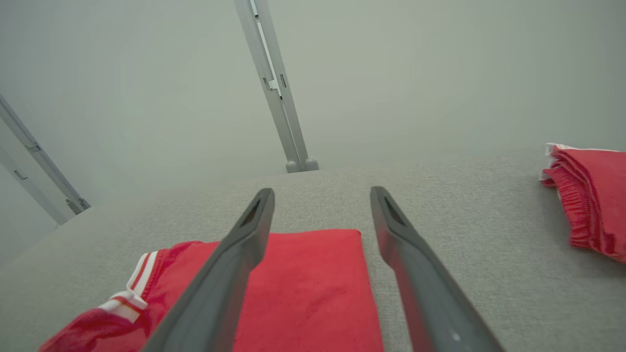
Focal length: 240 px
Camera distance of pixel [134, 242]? 35.1 centimetres
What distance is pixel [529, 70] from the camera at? 56.0 centimetres
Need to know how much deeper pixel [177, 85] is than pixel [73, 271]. 38.8 centimetres
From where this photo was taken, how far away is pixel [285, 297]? 18.8 centimetres
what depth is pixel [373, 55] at 59.9 centimetres
